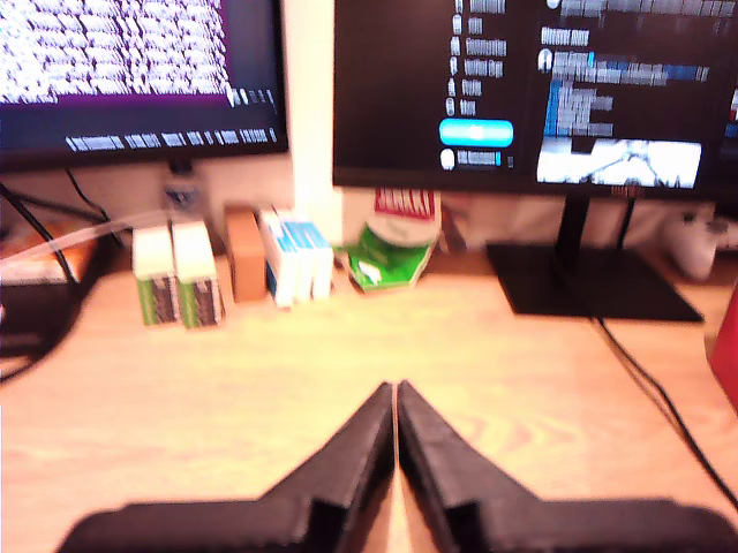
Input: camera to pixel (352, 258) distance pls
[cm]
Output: Its depth is about 57.9 cm.
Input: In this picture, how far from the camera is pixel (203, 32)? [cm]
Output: Looks like 46.3 cm.
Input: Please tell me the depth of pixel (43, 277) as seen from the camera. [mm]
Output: About 491 mm from the camera.
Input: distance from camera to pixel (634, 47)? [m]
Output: Somewhere near 0.450 m.
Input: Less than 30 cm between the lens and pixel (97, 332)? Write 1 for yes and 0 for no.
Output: 0
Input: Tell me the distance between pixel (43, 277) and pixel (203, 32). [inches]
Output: It comes to 10.6 in.
